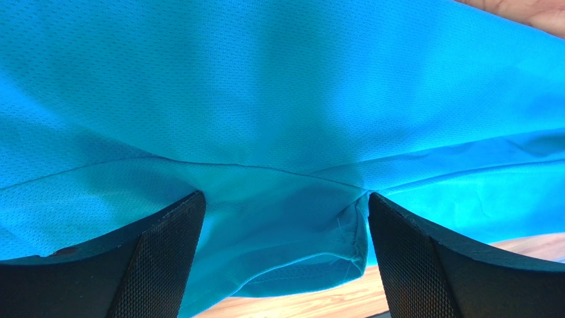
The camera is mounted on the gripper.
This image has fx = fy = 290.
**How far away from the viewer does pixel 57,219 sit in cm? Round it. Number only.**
13

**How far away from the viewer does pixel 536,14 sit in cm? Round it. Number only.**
15

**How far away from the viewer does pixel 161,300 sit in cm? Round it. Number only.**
10

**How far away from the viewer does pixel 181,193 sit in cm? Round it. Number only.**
14

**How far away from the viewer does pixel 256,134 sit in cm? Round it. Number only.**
13

